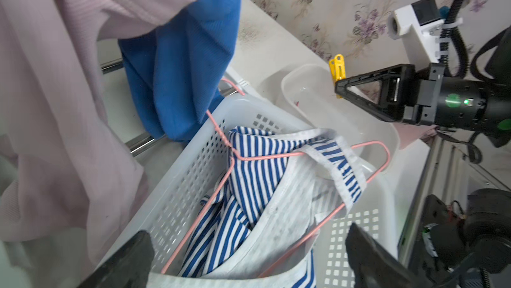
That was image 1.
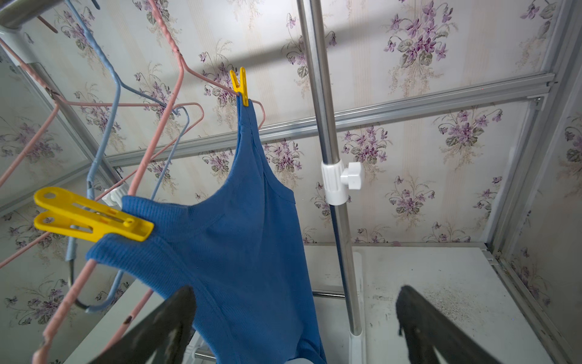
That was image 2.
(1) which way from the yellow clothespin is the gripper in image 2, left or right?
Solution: right
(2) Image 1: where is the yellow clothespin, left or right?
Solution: right
